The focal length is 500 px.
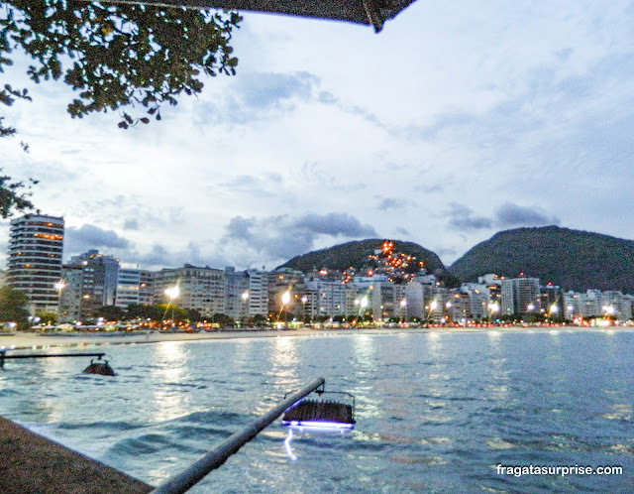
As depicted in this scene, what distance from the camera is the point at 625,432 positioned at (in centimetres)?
1520

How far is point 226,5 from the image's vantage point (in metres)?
3.53

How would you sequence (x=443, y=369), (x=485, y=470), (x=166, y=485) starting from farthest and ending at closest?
(x=443, y=369), (x=485, y=470), (x=166, y=485)

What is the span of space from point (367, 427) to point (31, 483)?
1032 centimetres

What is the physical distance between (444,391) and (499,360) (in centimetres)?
2532

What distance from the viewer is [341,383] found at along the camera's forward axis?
89.9 ft

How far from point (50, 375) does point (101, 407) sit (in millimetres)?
11955

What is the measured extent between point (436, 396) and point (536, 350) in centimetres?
4844

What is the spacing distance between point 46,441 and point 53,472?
2341 millimetres

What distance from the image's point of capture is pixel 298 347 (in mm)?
68500

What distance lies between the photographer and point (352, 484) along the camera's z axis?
30.9 ft

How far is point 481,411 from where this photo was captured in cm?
1872

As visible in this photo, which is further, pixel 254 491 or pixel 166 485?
pixel 254 491

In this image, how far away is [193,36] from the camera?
5922 mm

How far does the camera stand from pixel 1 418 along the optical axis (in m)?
11.4

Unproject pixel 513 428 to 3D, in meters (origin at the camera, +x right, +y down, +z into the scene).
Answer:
(6.24, 5.73, 15.77)

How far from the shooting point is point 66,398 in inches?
748

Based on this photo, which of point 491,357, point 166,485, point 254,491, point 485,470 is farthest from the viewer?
point 491,357

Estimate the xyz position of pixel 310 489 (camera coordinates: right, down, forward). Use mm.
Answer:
(-117, 4397, 9023)

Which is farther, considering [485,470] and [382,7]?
[485,470]

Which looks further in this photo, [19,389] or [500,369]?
[500,369]

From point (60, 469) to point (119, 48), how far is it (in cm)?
606

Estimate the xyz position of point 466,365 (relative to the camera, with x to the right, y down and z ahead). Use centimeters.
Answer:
(1210, 961, 4034)
